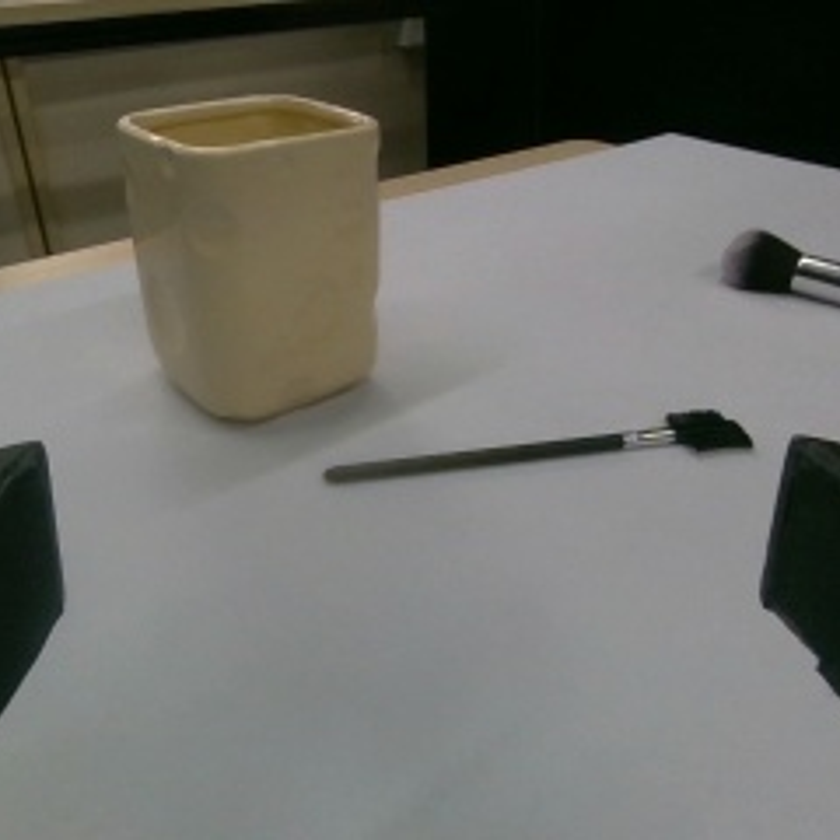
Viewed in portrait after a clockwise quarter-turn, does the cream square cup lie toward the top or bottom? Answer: top
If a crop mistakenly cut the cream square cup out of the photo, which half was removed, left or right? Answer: left
